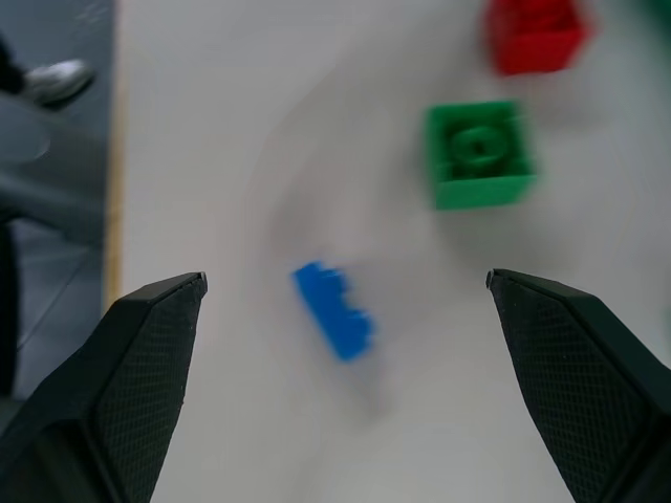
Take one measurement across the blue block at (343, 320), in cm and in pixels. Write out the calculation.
True size ≈ 4.1 cm
Opposite edges: (309, 263), (363, 353)
Size in the image = √((363 − 309)² + (353 − 263)²) = 105 px
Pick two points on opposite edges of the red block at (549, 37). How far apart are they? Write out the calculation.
True size ≈ 4.4 cm
Opposite edges: (488, 37), (583, 37)
Size in the image = 583 − 488 = 95 px
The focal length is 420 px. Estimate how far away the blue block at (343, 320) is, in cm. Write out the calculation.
Depth = focal length × true size ÷ size in the image = 420 × 4.1 ÷ 105 = 16.4 cm
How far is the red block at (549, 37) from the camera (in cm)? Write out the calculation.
Depth = focal length × true size ÷ size in the image = 420 × 4.4 ÷ 95 = 19.5 cm
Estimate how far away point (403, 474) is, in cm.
15.5
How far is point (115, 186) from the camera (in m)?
0.212
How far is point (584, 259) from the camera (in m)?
0.168
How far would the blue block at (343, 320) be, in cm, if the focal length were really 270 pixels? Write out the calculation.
Depth = focal length × true size ÷ size in the image = 270 × 4.1 ÷ 105 = 10.5 cm
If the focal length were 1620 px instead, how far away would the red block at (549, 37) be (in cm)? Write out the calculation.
Depth = focal length × true size ÷ size in the image = 1620 × 4.4 ÷ 95 = 75.0 cm
